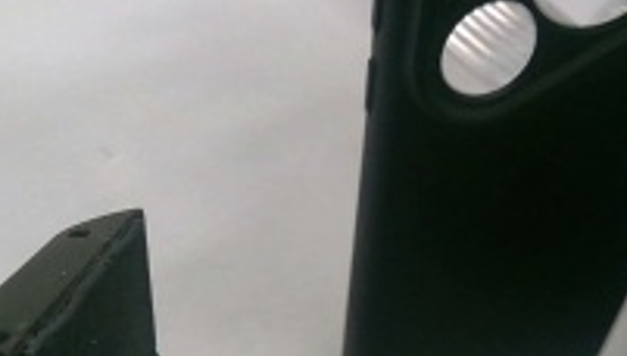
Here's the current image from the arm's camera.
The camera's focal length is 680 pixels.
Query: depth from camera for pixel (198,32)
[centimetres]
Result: 27.8 cm
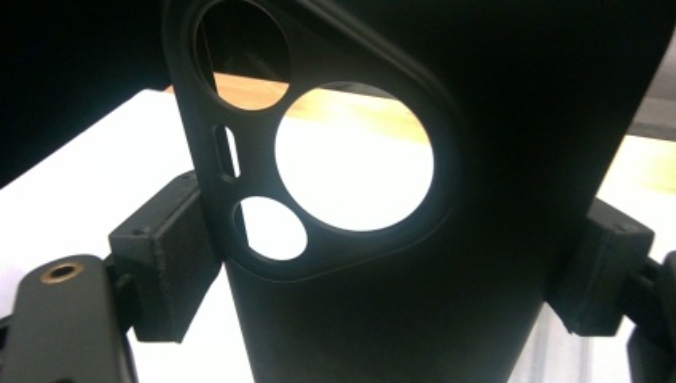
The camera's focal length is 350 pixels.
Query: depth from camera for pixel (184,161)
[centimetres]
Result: 44.6 cm
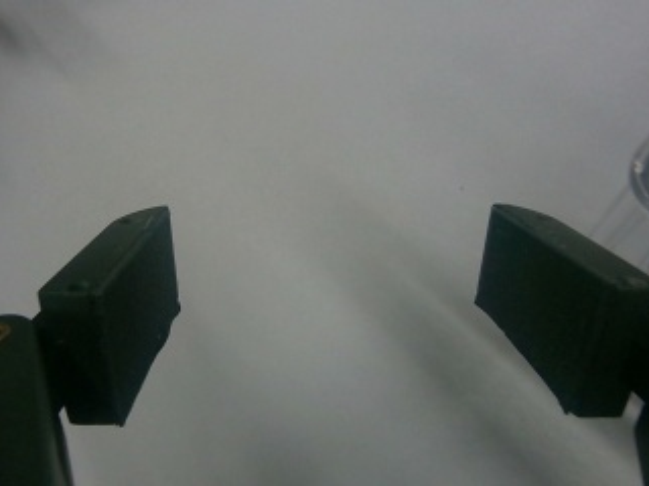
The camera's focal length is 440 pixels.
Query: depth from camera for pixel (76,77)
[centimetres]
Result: 23.7 cm
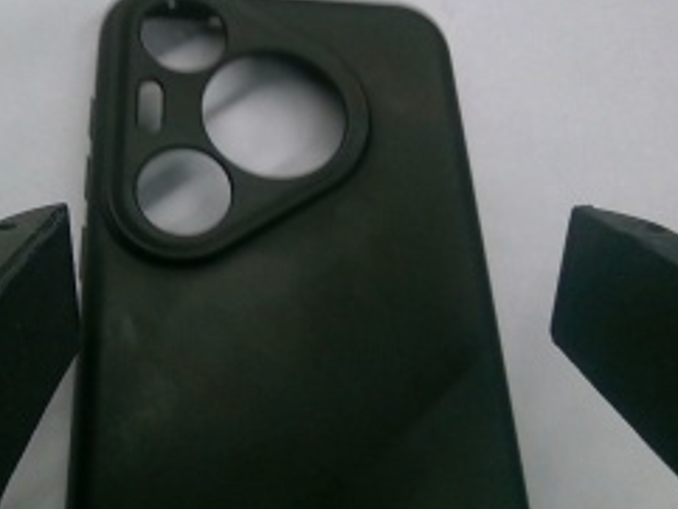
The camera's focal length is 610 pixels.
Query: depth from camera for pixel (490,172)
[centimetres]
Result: 14.4 cm
